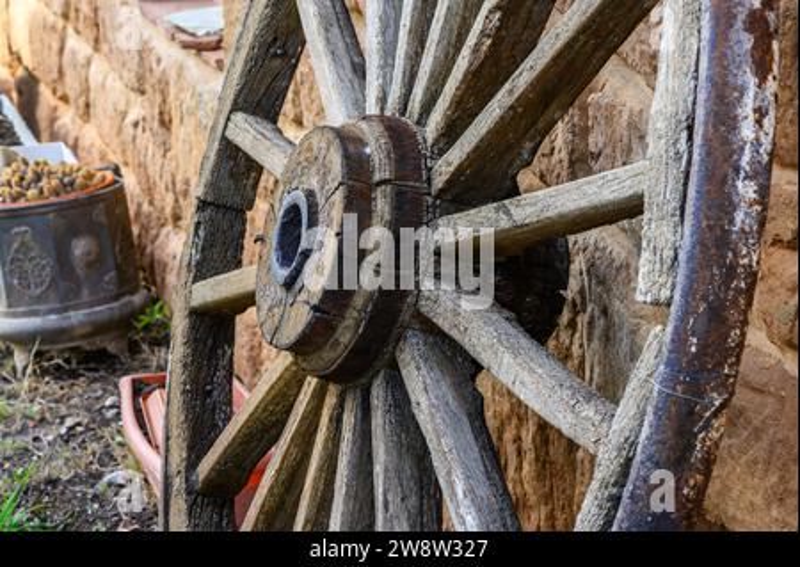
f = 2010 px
How far does the camera sit from the hub center hole seen at (294,237)?
Approximately 7 feet.
How far does the camera sit from the wooden wheel spoke seen at (555,210)?
Approximately 6 feet.
How far does the camera sit from the red plastic container seen at (153,431)?
Approximately 9 feet.
How far does the camera sit from the spot at (79,361)?
Approximately 12 feet.
